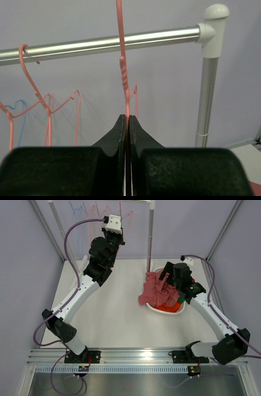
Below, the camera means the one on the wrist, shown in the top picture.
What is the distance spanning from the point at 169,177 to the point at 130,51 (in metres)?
0.45

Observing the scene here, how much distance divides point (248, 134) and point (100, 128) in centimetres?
69.9

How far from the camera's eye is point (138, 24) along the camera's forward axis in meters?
0.42

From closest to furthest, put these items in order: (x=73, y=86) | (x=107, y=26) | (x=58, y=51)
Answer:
(x=58, y=51) < (x=107, y=26) < (x=73, y=86)

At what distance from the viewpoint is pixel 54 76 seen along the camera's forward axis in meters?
0.44

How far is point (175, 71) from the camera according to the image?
51.1 centimetres

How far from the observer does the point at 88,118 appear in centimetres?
52.4

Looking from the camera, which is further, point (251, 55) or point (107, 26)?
point (251, 55)

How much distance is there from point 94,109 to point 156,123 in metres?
0.23

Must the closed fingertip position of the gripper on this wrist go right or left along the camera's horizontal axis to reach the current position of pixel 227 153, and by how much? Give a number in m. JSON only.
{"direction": "right", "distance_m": 0.023}

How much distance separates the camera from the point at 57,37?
395mm

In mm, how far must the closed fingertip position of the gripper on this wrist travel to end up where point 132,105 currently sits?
387

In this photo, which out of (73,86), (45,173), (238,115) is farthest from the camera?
(238,115)

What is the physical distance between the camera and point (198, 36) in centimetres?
20.2

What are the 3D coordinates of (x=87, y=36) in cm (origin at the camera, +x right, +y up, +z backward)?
(-11.1, 16.3, -40.8)

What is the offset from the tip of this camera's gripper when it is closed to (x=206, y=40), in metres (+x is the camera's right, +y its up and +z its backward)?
(0.100, 0.096, -0.055)

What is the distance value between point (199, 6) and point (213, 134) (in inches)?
20.34

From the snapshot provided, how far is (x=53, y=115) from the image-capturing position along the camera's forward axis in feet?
1.61

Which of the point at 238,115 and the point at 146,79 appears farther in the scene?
the point at 238,115

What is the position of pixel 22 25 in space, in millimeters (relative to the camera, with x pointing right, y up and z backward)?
(-254, 174, -367)

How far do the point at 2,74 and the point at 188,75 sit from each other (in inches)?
21.21

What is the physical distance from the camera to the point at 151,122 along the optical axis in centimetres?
58.9

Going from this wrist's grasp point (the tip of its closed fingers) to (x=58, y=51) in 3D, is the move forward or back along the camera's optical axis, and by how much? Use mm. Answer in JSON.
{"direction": "forward", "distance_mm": 52}

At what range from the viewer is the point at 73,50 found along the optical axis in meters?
0.20

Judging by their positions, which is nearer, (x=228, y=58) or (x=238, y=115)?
(x=228, y=58)

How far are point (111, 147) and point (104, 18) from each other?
0.40 m

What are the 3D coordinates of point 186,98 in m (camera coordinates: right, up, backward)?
(0.201, 0.006, -0.570)
